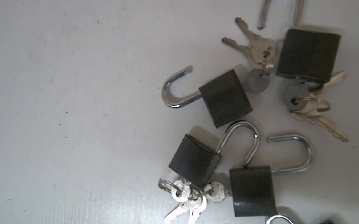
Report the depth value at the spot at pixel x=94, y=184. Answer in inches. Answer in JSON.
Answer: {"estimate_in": 7.1}
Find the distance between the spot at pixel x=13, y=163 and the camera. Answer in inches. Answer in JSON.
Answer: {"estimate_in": 8.0}
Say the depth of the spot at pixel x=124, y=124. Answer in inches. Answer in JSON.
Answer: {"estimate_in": 6.9}
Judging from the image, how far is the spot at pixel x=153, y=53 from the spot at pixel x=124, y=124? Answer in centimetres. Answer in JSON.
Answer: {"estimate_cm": 6.2}
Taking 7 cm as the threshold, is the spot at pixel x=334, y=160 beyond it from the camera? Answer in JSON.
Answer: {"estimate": true}
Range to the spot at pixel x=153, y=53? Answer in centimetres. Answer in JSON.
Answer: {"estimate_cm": 17.3}
